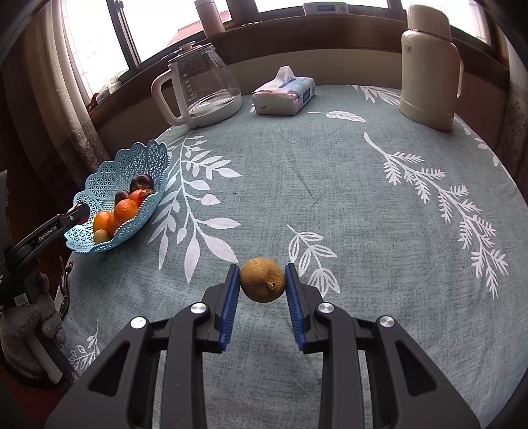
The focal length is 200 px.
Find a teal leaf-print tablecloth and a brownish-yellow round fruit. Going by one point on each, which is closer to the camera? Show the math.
Teal leaf-print tablecloth: pixel (330, 184), depth ≈ 21.1 cm
Brownish-yellow round fruit: pixel (262, 280), depth ≈ 10.8 cm
Compare the depths: 10.8 < 21.1
Closer: brownish-yellow round fruit
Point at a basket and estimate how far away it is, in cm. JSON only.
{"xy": [99, 184], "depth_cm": 28.4}
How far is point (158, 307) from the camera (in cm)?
15.8
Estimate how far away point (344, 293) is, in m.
0.137
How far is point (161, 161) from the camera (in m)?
0.286
